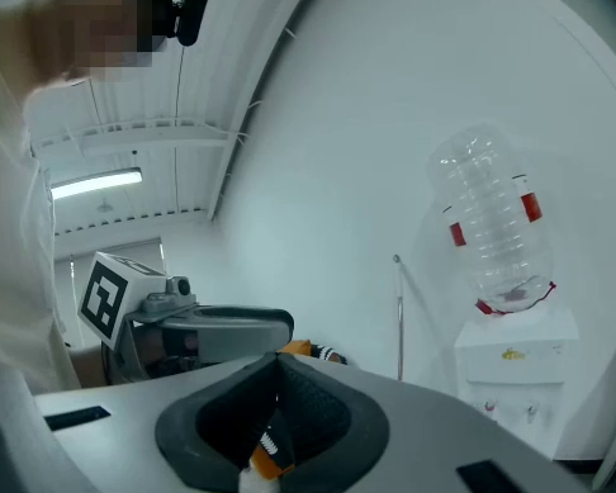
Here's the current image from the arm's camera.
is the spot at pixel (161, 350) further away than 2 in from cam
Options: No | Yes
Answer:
Yes
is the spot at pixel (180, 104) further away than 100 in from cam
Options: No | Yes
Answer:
No
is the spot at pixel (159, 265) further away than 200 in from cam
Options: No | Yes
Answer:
No
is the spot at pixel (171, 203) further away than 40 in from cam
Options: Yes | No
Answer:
Yes
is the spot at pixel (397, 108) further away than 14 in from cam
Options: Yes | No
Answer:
Yes
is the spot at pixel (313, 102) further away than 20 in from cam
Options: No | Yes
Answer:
Yes
